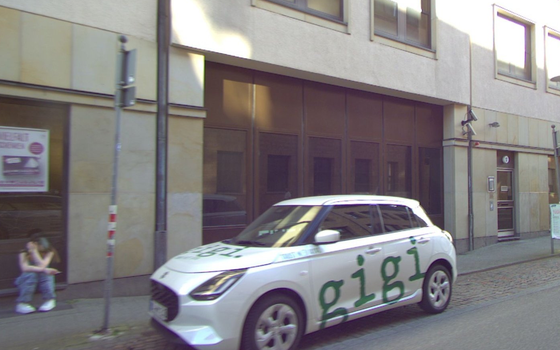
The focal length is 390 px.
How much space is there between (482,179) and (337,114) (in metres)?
5.50

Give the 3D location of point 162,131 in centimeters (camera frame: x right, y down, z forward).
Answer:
(-199, -71, 697)

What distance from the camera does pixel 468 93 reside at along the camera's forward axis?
36.7 ft

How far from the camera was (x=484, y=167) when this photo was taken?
11414mm

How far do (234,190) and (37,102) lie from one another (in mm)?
8907

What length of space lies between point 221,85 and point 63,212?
3.44 metres

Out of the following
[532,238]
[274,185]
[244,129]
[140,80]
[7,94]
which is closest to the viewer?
[7,94]

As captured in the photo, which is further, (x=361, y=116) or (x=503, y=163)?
(x=503, y=163)

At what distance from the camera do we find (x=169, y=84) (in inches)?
272

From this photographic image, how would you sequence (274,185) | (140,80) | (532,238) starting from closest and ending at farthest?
(140,80), (532,238), (274,185)

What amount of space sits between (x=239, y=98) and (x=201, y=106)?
103 cm

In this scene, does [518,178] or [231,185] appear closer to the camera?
[518,178]

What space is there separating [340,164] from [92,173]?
211 inches

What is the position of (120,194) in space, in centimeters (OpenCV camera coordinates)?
(-250, 29, 651)

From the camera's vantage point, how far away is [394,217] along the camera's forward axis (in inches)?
204

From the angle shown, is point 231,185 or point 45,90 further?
point 231,185

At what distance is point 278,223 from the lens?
4.25 m

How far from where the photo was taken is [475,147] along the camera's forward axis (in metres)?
11.3

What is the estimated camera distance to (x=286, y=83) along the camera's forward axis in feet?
28.1

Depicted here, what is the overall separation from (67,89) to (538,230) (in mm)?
14037

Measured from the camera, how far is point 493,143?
11.6 meters

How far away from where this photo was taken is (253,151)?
817 centimetres

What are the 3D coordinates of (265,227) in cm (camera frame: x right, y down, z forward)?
(-15, 56, 439)
